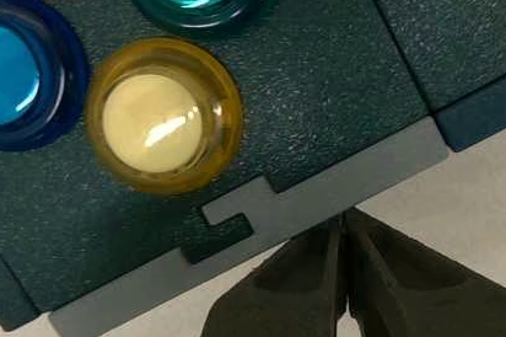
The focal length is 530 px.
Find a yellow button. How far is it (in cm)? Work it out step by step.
Location: (161, 114)
Opposite edges: (86, 116), (243, 116)
Size in pixels = 243 - 86 = 157 px
Physical size ≈ 3.2 cm
Distance from the camera = focal length · physical size / size in pixels = 530 · 3.2 / 157 = 10.8 cm
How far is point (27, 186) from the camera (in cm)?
12.0
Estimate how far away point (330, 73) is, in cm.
11.4
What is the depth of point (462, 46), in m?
0.112
